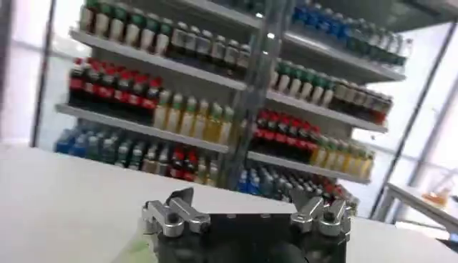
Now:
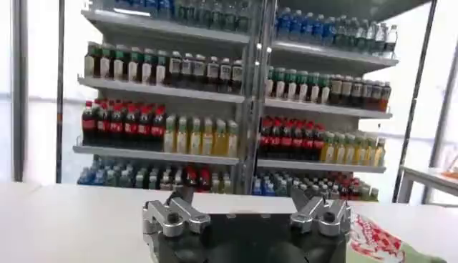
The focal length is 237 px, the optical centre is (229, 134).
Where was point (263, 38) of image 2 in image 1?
[276, 27]
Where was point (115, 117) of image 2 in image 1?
[106, 81]
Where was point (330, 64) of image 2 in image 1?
[338, 67]
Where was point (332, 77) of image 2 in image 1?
[337, 81]
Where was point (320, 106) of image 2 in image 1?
[320, 109]
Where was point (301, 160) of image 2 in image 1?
[291, 159]
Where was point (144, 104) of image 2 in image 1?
[140, 73]
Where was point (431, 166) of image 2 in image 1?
[410, 185]
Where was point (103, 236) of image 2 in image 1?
[72, 219]
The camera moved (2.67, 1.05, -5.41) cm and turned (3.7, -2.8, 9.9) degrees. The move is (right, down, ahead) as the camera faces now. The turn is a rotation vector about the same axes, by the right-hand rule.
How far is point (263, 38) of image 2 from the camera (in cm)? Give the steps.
In image 1: (276, 27)
Lens distortion: small
Without the rotation = (276, 27) rotated by (-3.7, 2.8, -9.9) degrees = (269, 37)
Parallax in x = 269 - 263 = 6 px, too small to triangulate
Depth ≈ 122.8 cm
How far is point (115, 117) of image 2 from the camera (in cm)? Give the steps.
In image 1: (106, 81)
Lens distortion: small
Without the rotation = (106, 81) rotated by (-3.7, 2.8, -9.9) degrees = (116, 118)
Parallax in x = 116 - 115 = 1 px, too small to triangulate
Depth ≈ 125.1 cm
